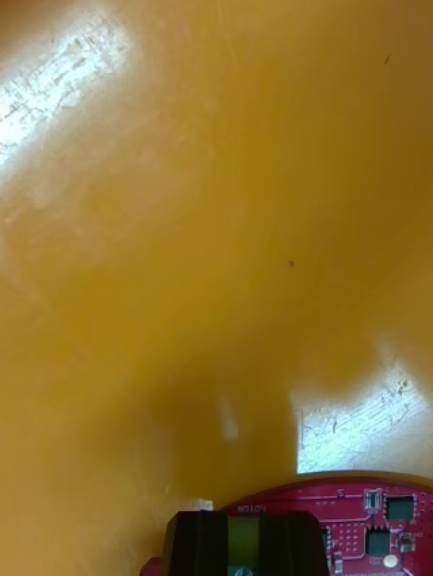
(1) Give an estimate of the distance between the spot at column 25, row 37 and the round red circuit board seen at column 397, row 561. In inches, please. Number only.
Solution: 4.8
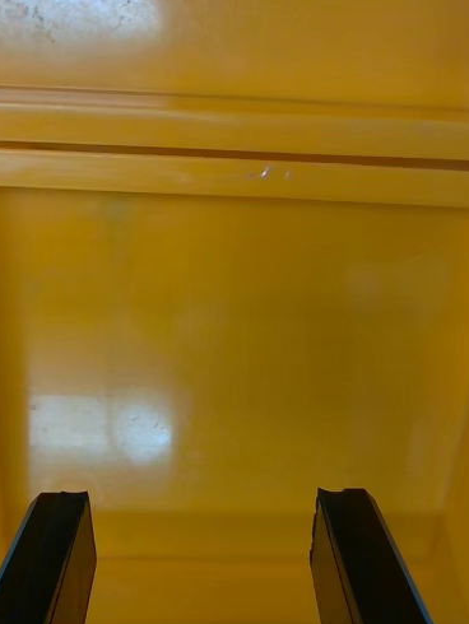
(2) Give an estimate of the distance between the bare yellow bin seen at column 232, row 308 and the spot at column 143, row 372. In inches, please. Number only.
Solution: 2.6
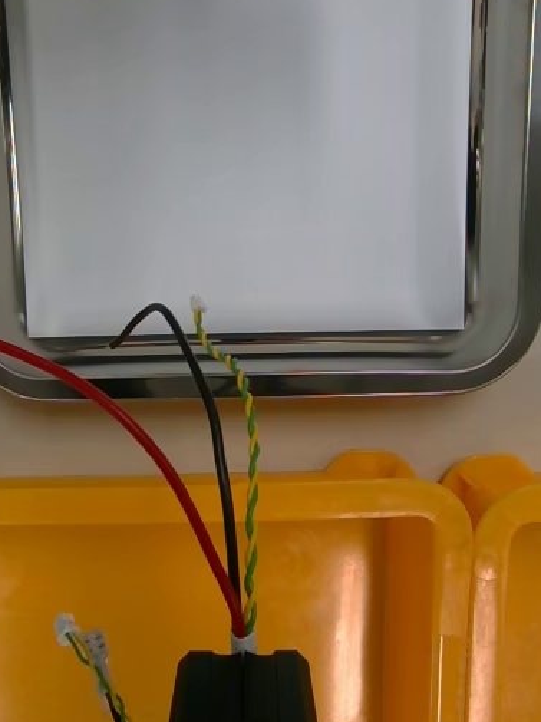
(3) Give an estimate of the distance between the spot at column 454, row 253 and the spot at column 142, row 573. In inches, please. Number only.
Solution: 8.9
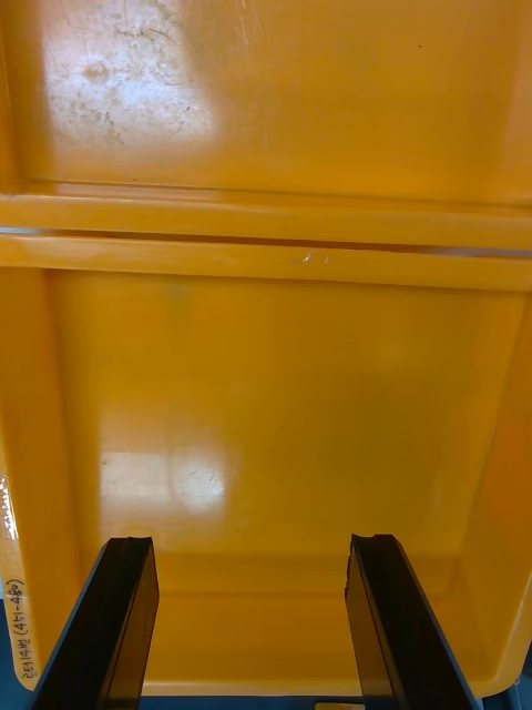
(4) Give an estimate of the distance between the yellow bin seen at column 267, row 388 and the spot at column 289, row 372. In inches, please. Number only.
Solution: 0.7
